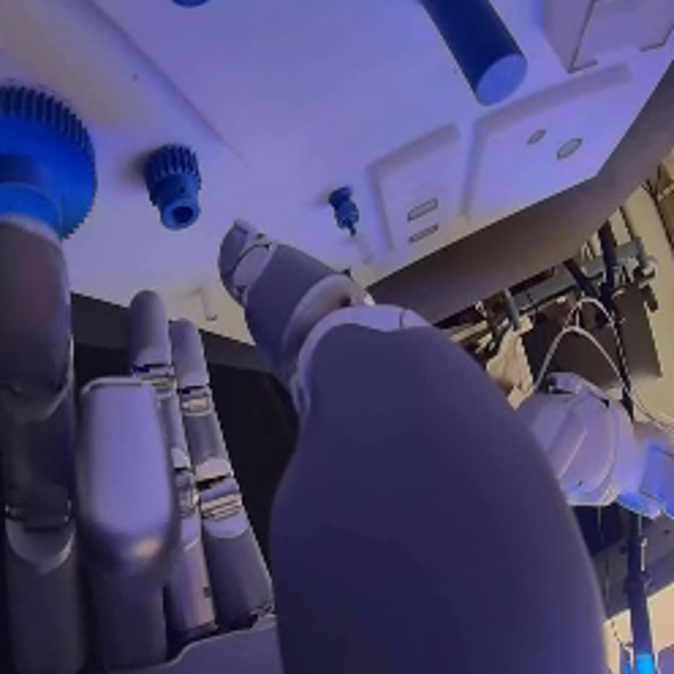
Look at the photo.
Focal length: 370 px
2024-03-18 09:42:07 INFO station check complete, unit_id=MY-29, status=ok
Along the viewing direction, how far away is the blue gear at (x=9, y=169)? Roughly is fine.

8 centimeters

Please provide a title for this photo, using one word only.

Robotics

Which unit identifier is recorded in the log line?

MY-29

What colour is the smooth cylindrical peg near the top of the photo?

Blue

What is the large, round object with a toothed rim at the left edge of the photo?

It is a gear.

